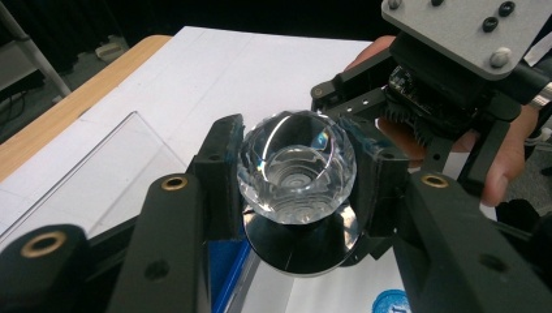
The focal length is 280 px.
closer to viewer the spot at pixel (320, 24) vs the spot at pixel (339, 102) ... The spot at pixel (339, 102)
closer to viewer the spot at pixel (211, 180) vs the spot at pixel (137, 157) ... The spot at pixel (211, 180)
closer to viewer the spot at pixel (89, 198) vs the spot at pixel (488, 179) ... The spot at pixel (488, 179)
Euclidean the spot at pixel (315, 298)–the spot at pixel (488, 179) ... 14.0 centimetres
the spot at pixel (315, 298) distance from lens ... 21.1 centimetres
